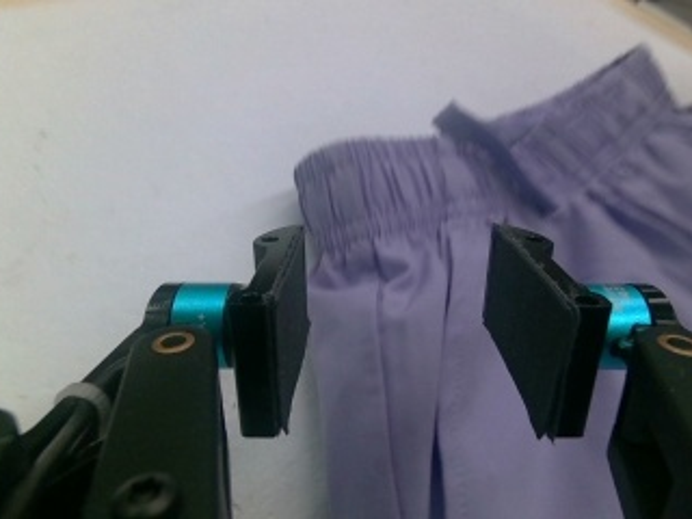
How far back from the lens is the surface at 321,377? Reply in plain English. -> Along the camera's viewing axis, the surface at 321,377 is 137 mm out.
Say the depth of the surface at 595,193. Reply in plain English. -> In this image, the depth of the surface at 595,193 is roughly 233 mm.
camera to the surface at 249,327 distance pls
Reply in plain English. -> From the lens, the surface at 249,327 is about 77 mm away.
